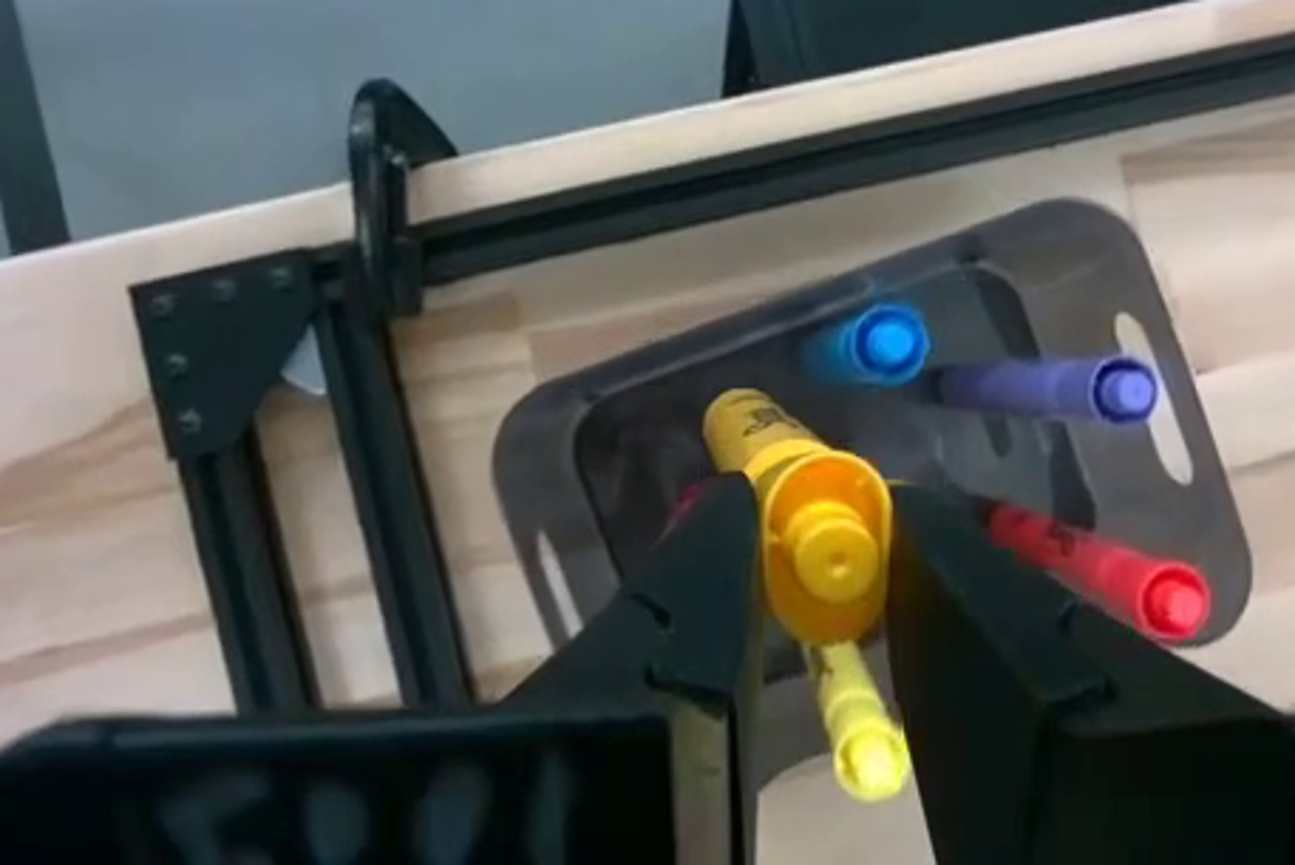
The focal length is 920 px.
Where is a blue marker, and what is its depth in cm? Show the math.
Position in the image: (865, 353)
Edge pixels: (865, 310), (865, 384)
Apparent span = 384 - 310 = 74 px
Actual span ≈ 1.8 cm
Depth = focal length · actual span / apparent span = 920 · 1.8 / 74 = 22.4 cm
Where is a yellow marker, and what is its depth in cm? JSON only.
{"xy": [820, 486], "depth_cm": 10.4}
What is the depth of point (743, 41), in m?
0.713
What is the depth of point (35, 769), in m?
0.036
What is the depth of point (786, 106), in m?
0.336
